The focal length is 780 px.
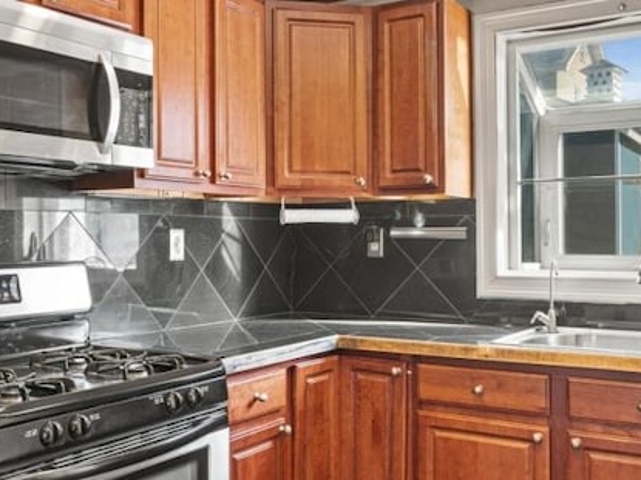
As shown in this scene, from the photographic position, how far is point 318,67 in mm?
3001

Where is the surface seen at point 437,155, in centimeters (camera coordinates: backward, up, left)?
(-291, 32, -44)

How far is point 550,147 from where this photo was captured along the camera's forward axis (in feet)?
10.4

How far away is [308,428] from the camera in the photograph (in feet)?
8.59

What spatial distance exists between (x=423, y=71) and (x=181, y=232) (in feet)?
3.63

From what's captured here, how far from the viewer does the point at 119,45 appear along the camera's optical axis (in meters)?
2.25

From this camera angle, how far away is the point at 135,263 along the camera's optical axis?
279cm

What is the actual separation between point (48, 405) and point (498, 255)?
1.94 m

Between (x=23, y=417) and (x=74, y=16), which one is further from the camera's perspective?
(x=74, y=16)

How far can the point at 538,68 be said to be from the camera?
10.4 ft

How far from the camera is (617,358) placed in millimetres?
2270

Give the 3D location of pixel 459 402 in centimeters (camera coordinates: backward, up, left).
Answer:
(-255, -53, -45)

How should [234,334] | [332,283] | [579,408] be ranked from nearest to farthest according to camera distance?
[579,408] → [234,334] → [332,283]

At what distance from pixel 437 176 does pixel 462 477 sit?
107 centimetres

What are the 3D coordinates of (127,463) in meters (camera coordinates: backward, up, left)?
(-1.86, -0.53, 0.46)

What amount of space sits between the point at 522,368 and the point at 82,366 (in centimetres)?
132

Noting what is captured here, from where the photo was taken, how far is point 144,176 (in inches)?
94.8

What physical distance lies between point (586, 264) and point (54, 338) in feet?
6.49

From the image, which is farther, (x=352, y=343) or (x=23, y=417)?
(x=352, y=343)

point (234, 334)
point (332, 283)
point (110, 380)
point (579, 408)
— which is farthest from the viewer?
point (332, 283)

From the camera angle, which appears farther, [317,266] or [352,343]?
[317,266]

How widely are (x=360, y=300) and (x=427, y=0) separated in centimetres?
128

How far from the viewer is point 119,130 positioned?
89.1 inches
